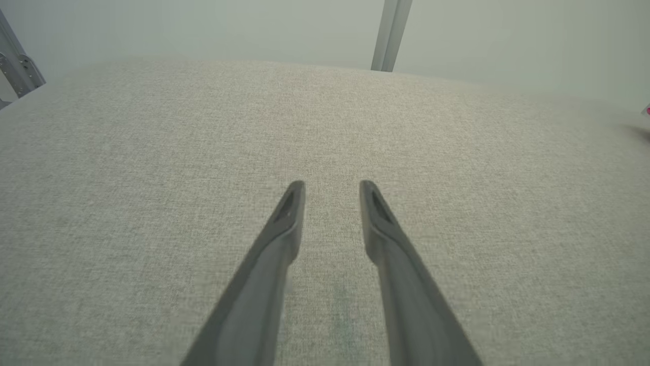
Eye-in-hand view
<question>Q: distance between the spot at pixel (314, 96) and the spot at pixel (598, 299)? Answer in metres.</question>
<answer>About 0.303 m apart.</answer>
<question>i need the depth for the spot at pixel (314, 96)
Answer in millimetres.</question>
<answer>Depth: 299 mm.</answer>
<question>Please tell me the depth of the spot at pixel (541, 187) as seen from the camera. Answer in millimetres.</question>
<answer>The spot at pixel (541, 187) sits about 221 mm away.</answer>
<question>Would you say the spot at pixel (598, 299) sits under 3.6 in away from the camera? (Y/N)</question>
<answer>N.</answer>
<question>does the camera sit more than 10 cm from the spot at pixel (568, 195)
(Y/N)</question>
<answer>Y.</answer>
